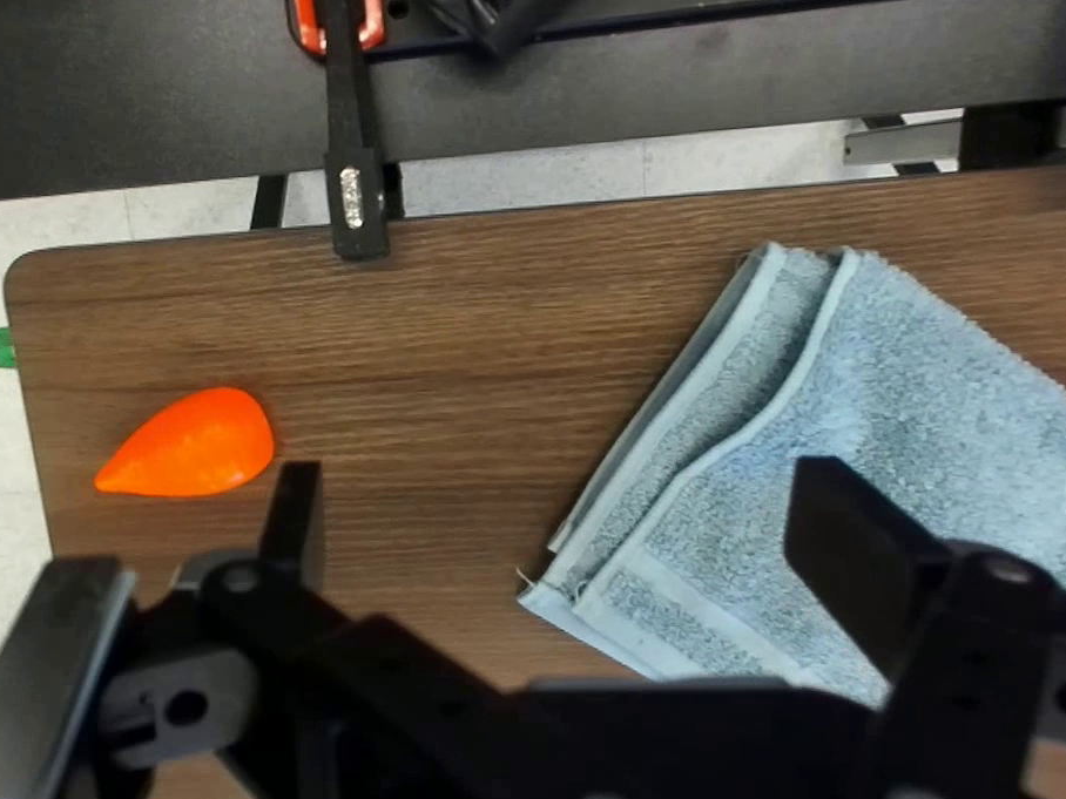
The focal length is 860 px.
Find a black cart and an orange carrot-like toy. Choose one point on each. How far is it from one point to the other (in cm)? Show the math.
Black cart: at (134, 100), depth ≈ 34.8 cm
Orange carrot-like toy: at (194, 444), depth ≈ 33.7 cm
Difference in the image plane ≈ 14.1 cm
Depth difference = 34.8 - 33.7 = 1.1 cm
Total distance = √(difference in the image plane² + depth difference²) = √(14.1² + 1.1²) = 14.1 cm
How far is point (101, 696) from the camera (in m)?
0.10
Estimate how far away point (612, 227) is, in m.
0.33
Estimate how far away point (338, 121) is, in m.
0.31
